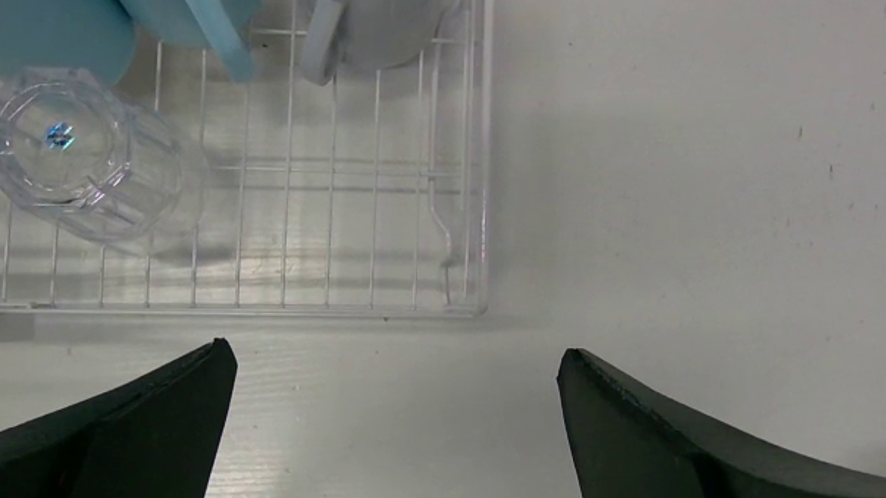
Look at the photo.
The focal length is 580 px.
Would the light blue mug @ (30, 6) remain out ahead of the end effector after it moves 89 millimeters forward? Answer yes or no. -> yes
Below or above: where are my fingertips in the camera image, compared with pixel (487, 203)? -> below
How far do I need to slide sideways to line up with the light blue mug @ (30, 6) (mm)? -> left: 173
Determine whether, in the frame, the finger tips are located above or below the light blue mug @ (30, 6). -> below
